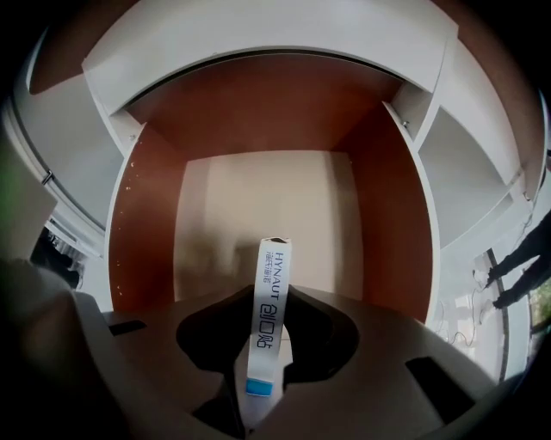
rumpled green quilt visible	no
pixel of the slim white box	(271, 275)
